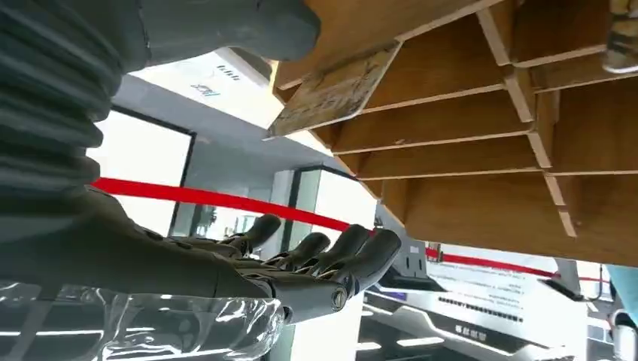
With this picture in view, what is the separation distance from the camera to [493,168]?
0.484ft

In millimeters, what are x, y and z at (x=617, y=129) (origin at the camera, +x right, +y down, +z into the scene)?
(112, -20, 121)

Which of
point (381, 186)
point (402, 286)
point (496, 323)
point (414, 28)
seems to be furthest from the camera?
point (496, 323)

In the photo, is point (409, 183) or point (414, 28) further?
point (409, 183)

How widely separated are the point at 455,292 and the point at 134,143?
18.688 feet

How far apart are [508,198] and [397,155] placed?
2.74 inches

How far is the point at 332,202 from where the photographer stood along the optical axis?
3.600m

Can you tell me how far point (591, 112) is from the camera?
129 millimetres

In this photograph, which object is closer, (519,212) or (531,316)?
(519,212)

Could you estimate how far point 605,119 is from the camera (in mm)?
125

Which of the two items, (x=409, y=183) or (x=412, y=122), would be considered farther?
(x=409, y=183)

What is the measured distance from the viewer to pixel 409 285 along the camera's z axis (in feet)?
4.641

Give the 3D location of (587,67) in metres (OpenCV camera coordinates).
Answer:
(0.087, -0.038, 0.105)

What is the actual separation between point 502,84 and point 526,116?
17 mm

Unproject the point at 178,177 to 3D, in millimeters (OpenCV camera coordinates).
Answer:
(-1266, -46, 2919)

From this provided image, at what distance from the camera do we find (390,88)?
14.6cm

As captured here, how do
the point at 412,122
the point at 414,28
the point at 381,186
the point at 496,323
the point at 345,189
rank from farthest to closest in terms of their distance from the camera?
the point at 496,323 → the point at 345,189 → the point at 381,186 → the point at 412,122 → the point at 414,28

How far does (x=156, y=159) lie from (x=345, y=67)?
3047mm

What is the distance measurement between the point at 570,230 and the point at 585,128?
0.054 meters

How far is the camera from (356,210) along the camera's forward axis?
379.3 cm

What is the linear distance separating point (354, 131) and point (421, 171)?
0.141 feet

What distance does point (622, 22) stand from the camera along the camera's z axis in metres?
0.063

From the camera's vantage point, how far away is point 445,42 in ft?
0.442
